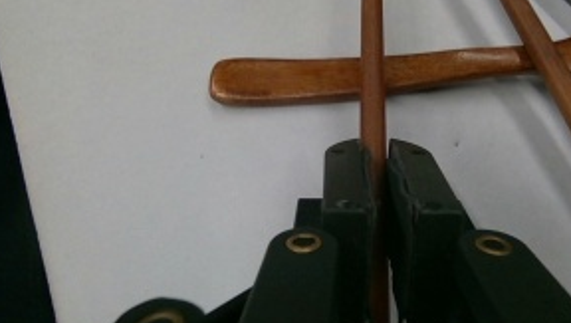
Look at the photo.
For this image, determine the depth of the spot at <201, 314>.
Approximately 2.4in.
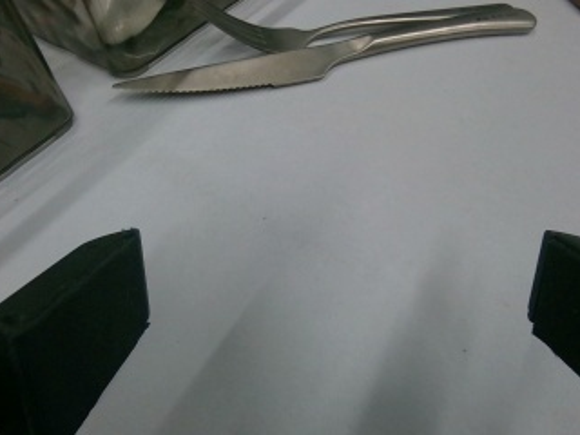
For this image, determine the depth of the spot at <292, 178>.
Approximately 6.3in.
